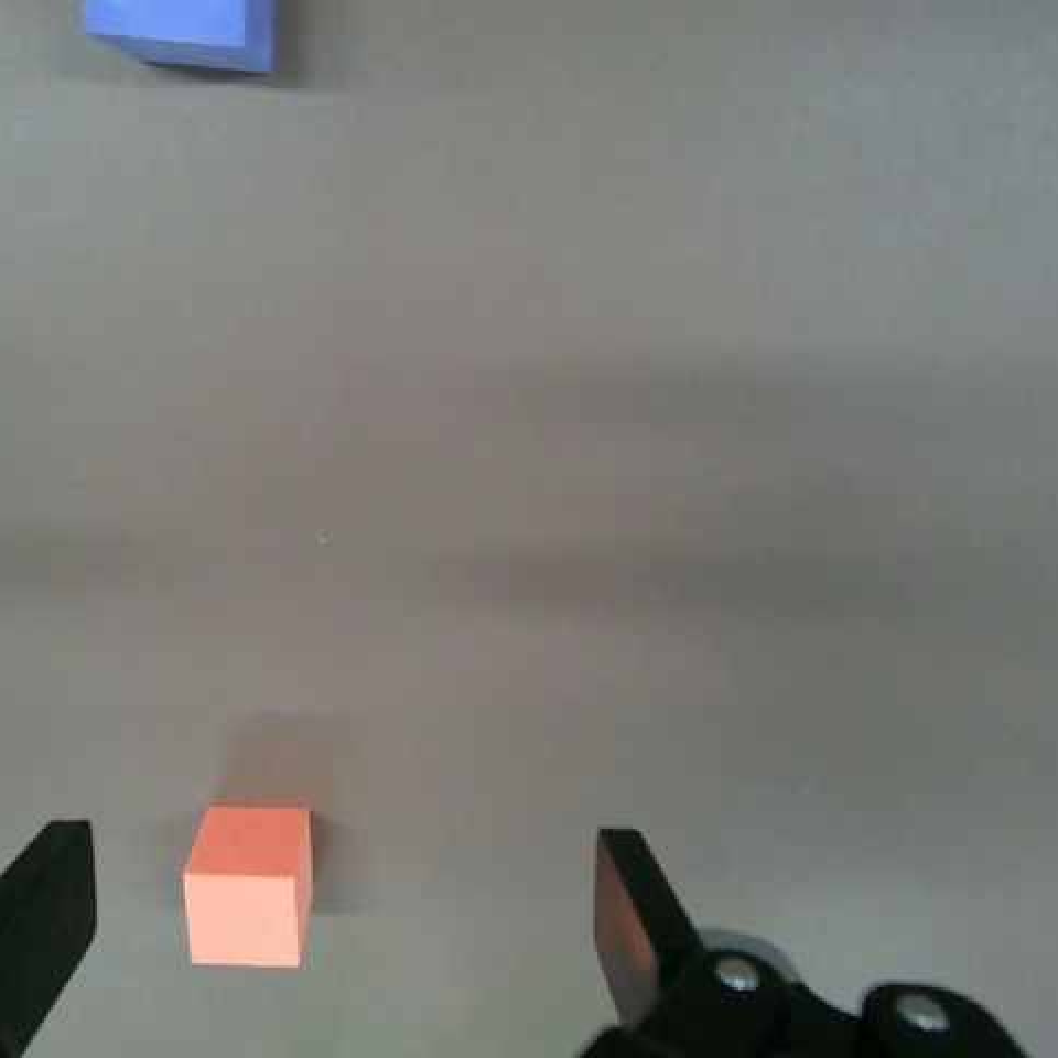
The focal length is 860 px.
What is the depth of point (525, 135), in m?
0.378
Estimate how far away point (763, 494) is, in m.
0.435
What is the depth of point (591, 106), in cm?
37.3
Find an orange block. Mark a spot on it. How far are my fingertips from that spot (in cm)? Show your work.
Where the fingertips would meet: at (352, 843), depth: about 16.4 cm
Orange block: at (247, 887), depth: about 45.7 cm
Ahead = object depth - fingertip depth = 45.7 - 16.4 = 29.3 cm
Right of the fingertips: about -7.6 cm
Down from the fingertips: about 13.1 cm
Straight-line distance = sqrt(ahead^2 + right^2 + down^2) = sqrt(29.3^2 + (-7.6)^2 + 13.1^2) = 33.0 cm
